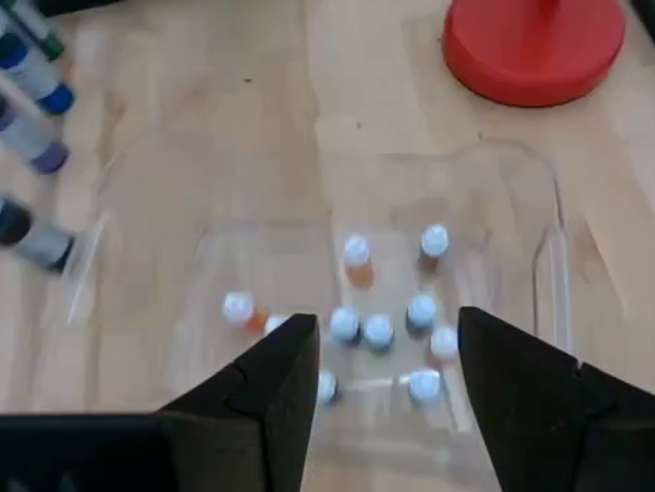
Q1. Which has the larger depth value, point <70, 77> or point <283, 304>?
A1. point <70, 77>

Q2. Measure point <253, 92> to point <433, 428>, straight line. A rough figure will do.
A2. 13 in

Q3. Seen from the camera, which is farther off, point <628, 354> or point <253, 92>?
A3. point <253, 92>

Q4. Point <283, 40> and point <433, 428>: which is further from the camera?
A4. point <283, 40>

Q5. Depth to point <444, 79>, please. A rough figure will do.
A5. 15 in

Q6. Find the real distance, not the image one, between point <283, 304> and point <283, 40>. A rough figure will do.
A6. 10 in

